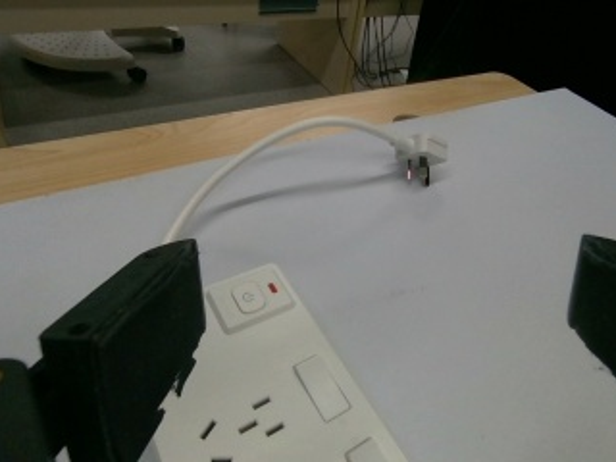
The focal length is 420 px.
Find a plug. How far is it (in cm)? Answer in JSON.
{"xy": [422, 149], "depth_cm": 33.0}
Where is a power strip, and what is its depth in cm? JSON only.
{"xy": [272, 405], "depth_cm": 17.9}
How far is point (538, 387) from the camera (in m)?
0.233
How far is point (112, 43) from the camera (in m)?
1.575
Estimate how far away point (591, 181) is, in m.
0.400
